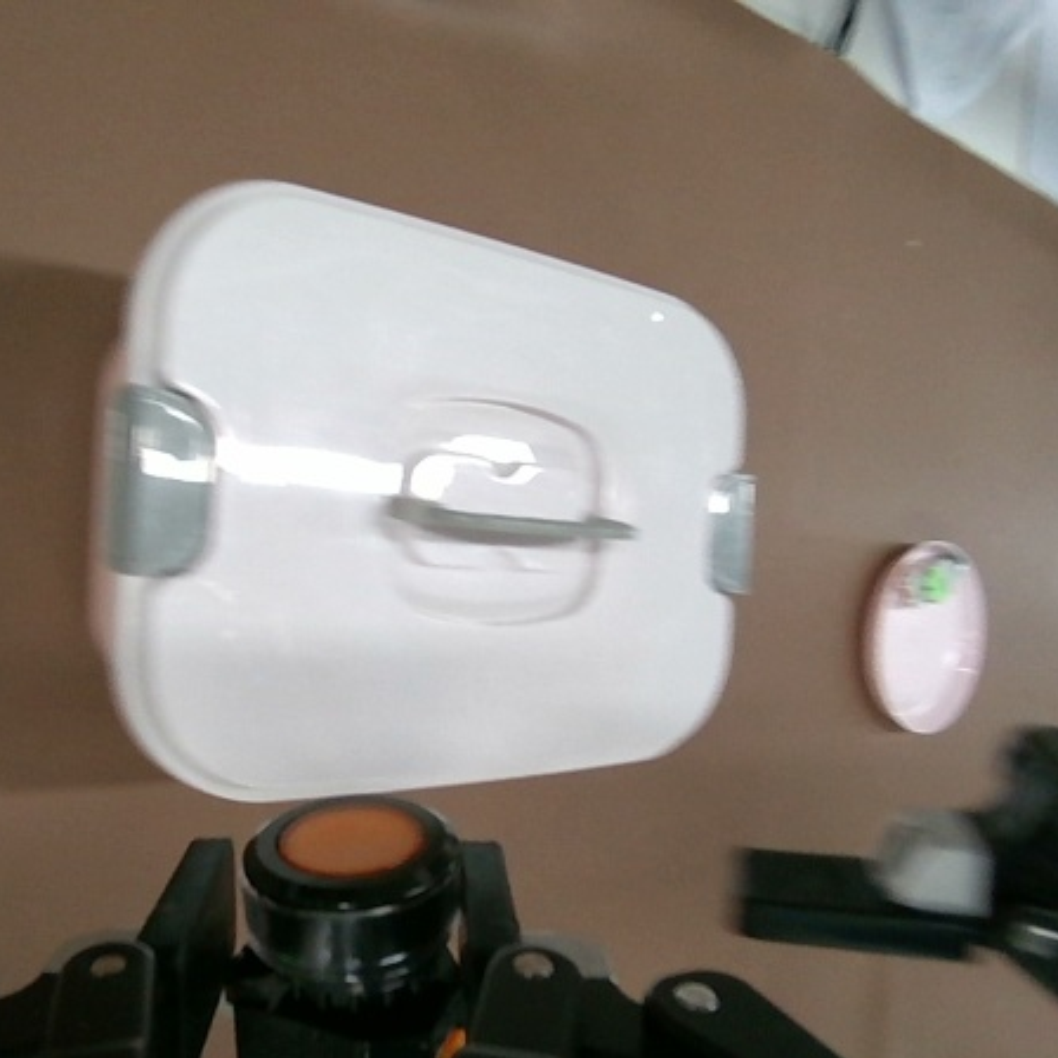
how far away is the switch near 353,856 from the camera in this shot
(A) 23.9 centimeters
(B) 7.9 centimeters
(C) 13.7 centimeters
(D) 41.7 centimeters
C
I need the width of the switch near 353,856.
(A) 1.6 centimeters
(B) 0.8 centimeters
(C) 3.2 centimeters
C
